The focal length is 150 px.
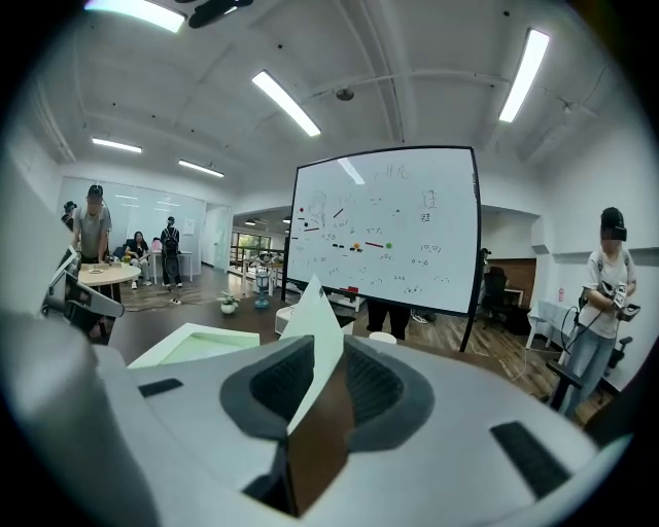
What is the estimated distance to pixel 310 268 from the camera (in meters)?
1.041

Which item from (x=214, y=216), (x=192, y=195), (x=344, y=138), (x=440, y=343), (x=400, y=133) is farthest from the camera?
(x=214, y=216)

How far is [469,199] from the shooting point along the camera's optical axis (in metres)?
0.580

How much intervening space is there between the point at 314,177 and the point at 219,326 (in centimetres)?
105.5

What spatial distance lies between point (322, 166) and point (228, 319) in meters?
1.085

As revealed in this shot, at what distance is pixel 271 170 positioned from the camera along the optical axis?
401.0 centimetres

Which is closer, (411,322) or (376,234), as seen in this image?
(376,234)

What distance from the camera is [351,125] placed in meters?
2.486

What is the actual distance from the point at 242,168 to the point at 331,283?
17.617ft

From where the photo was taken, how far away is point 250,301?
0.792 metres

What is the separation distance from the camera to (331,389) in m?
0.288

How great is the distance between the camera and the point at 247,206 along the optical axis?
179.01 inches

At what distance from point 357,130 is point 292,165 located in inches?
73.73

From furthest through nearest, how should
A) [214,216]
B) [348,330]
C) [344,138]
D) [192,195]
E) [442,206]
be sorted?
[214,216]
[192,195]
[344,138]
[442,206]
[348,330]

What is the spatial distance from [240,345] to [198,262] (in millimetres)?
5512

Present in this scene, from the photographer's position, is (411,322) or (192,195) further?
(192,195)

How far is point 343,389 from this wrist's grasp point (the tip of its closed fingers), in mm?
300

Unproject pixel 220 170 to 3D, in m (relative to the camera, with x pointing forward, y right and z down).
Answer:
(4.127, -3.617, -3.052)

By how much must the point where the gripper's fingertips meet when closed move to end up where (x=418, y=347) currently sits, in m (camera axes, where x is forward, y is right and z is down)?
(0.362, 0.326, 0.254)

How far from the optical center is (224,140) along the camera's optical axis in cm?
291.3

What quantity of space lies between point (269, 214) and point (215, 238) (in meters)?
2.160

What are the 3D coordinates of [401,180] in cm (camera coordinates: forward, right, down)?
(75.2, 39.4, -44.5)

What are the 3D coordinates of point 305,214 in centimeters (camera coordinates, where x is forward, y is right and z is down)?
(107.2, -17.0, -33.5)

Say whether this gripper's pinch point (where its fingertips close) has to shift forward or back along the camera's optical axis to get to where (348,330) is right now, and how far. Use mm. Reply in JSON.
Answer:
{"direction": "forward", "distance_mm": 352}

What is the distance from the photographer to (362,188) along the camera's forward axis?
863 mm

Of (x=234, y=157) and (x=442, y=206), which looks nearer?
(x=442, y=206)

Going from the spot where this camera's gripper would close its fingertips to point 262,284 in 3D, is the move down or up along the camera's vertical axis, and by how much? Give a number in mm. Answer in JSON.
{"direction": "down", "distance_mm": 59}
